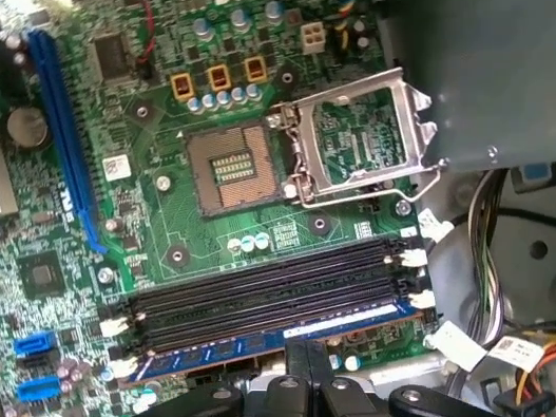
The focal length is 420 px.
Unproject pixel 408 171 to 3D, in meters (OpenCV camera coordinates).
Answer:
(0.058, -0.016, 0.187)

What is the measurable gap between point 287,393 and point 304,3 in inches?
7.20

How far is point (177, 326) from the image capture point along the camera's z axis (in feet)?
0.696

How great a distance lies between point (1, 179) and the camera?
0.675 ft

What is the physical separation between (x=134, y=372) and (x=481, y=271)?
18.2 centimetres

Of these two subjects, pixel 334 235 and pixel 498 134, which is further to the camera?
pixel 334 235

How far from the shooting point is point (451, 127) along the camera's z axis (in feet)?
0.569

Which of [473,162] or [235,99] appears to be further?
[235,99]

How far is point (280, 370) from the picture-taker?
0.656 ft

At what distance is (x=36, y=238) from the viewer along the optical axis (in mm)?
215

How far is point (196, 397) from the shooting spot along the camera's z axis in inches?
4.05

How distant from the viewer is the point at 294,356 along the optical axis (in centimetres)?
14.5

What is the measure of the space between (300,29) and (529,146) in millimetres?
128

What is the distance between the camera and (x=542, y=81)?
0.375 feet

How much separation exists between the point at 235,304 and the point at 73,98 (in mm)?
134

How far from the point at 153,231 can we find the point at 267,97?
0.090 metres

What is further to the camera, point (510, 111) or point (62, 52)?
point (62, 52)

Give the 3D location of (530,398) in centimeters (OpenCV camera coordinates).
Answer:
(12.4, 9.3, 20.0)

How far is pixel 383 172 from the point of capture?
19.5cm

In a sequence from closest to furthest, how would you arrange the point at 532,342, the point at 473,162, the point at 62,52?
the point at 473,162, the point at 532,342, the point at 62,52

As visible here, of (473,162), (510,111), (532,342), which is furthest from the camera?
(532,342)

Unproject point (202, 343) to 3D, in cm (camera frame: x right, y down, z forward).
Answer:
(-3.9, 6.9, 21.0)

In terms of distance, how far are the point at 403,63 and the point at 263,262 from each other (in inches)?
4.78
